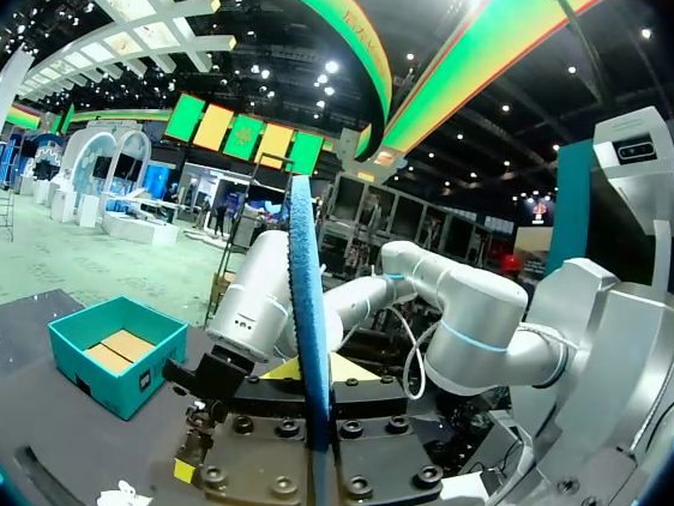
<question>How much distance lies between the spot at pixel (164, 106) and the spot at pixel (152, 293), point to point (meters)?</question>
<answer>6.484 meters.</answer>
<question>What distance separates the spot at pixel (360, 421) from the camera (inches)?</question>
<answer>2.7 inches.</answer>
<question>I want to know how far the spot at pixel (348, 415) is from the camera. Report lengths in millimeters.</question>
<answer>72 millimeters.</answer>
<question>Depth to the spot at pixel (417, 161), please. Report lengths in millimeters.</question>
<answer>6867 millimeters.</answer>
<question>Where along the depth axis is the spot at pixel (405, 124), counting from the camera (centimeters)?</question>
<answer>519.4 centimeters.</answer>
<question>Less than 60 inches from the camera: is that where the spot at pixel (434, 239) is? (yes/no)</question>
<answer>No.</answer>
